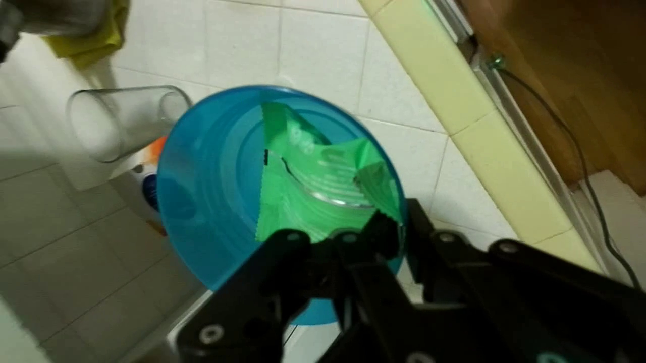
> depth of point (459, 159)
16.5 in.
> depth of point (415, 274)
3.9 in.
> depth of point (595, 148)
44.5 in.
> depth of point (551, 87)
43.8 in.
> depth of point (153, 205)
16.7 in.
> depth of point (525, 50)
43.4 in.
